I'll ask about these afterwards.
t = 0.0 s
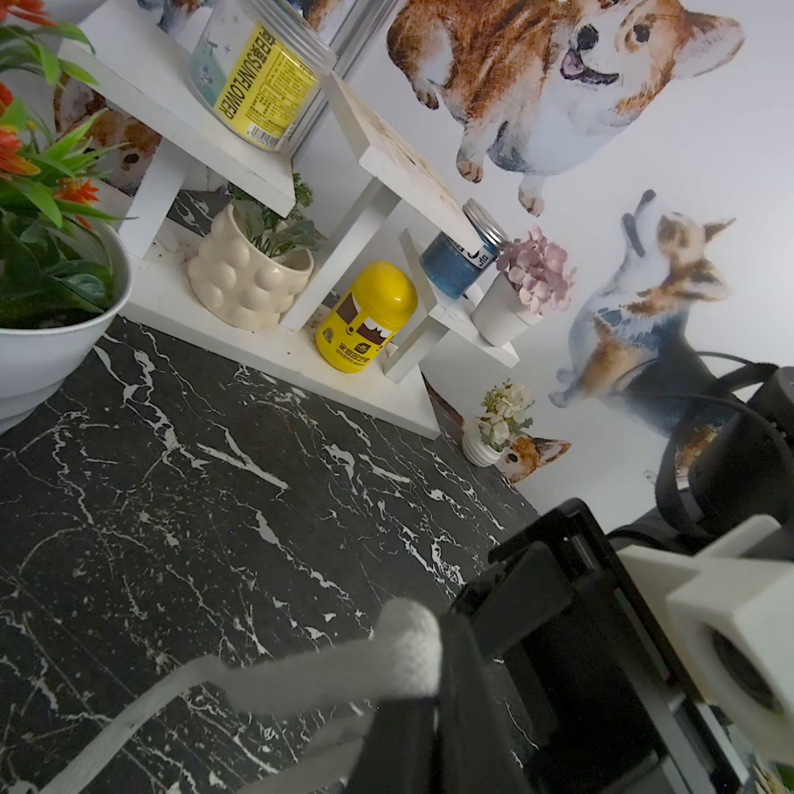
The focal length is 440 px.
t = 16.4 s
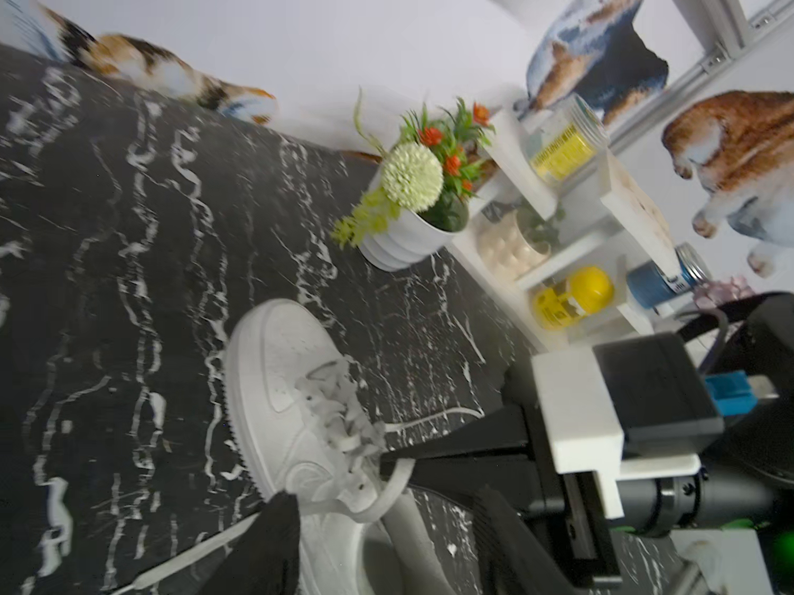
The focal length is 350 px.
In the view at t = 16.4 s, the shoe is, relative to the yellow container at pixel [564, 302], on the left.
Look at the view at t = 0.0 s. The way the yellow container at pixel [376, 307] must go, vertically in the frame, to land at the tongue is up.
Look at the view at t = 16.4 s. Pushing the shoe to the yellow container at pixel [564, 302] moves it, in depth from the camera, farther
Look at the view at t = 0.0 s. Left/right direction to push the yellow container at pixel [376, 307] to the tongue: right.
